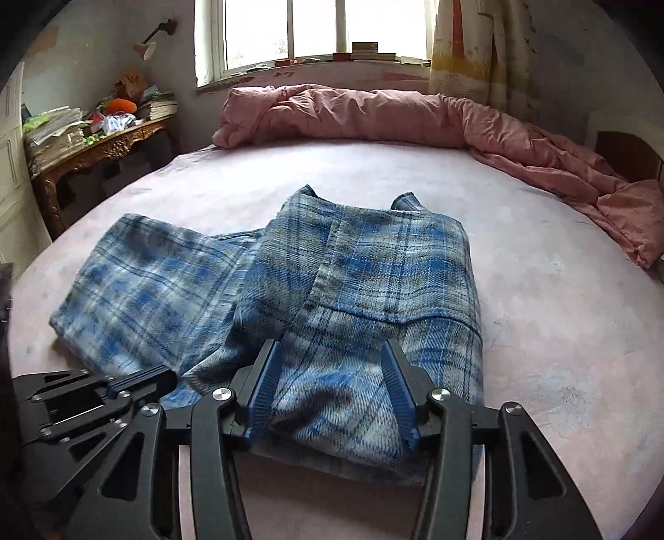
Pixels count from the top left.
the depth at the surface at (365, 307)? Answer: It's about 140 mm away.
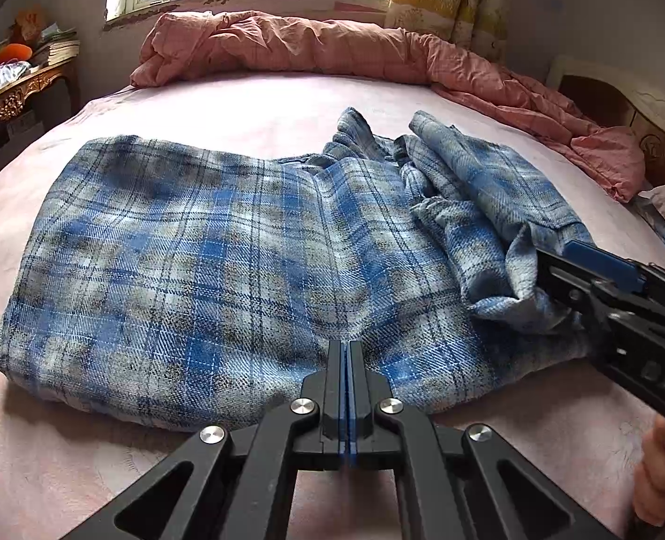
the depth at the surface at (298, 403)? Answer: It's about 77 mm away.
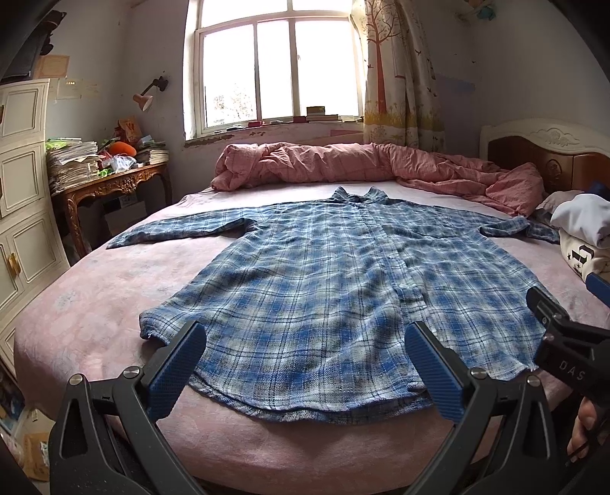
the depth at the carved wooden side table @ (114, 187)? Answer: It's about 913 mm away.
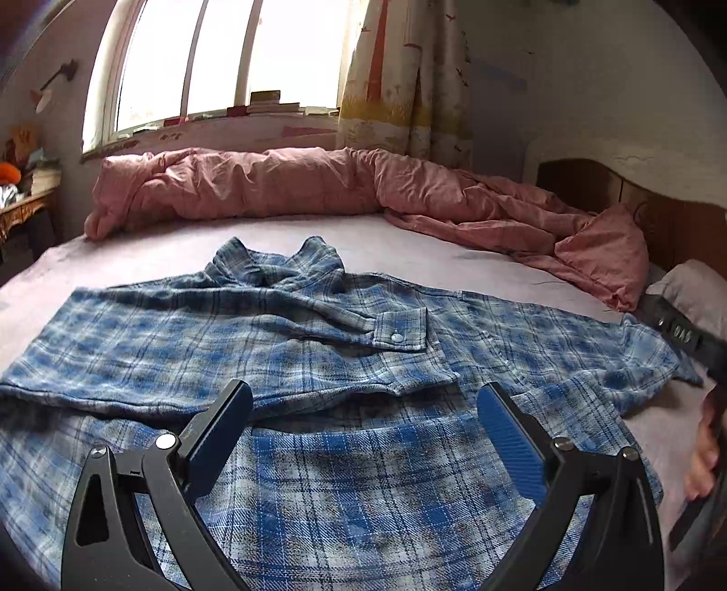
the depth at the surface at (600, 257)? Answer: It's about 452 mm away.
